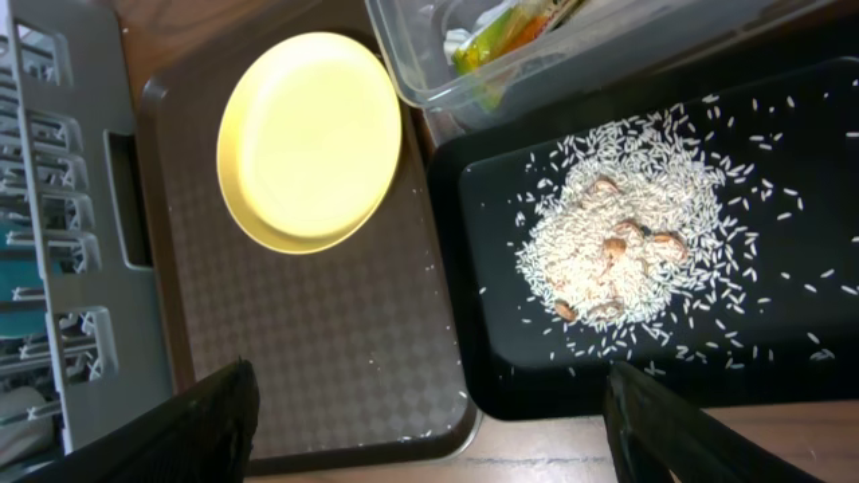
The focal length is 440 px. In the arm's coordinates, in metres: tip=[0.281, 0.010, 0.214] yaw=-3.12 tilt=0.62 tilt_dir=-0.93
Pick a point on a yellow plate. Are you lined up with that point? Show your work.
Yellow plate: pixel (312, 129)
Going straight down, the gripper lands at: (549, 310)
Error right in the image ≈ -0.197 m
Error up in the image ≈ 0.148 m
Image right, in the arm's axes = (cos(yaw), sin(yaw)) = (cos(-3.12), sin(-3.12)) = (-1.000, -0.022)
Image up, in the arm's axes = (-sin(yaw), cos(yaw)) = (0.022, -1.000)
Move = error right · image right + error up · image up = -0.197 · (-1.000, -0.022) + 0.148 · (0.022, -1.000) = (0.200, -0.144) m
Target = tip + move = (0.281, 0.010) + (0.200, -0.144) = (0.481, -0.134) m
Length of the move = √(0.200² + (-0.144)²) = 0.246 m
Lined up (within 0.02 m)? 0.246 ≥ 0.02, so no
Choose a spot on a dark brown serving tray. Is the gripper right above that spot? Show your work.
Dark brown serving tray: pixel (336, 317)
Going straight down, the gripper lands at: (549, 310)
Error right in the image ≈ -0.173 m
Error up in the image ≈ -0.013 m
Image right, in the arm's axes = (cos(yaw), sin(yaw)) = (cos(-3.12), sin(-3.12)) = (-1.000, -0.022)
Image up, in the arm's axes = (-sin(yaw), cos(yaw)) = (0.022, -1.000)
Move = error right · image right + error up · image up = -0.173 · (-1.000, -0.022) + (-0.013) · (0.022, -1.000) = (0.173, 0.017) m
Target = tip + move = (0.281, 0.010) + (0.173, 0.017) = (0.454, 0.027) m
Length of the move = √(0.173² + 0.017²) = 0.174 m
Lined up (within 0.02 m)? 0.174 ≥ 0.02, so no
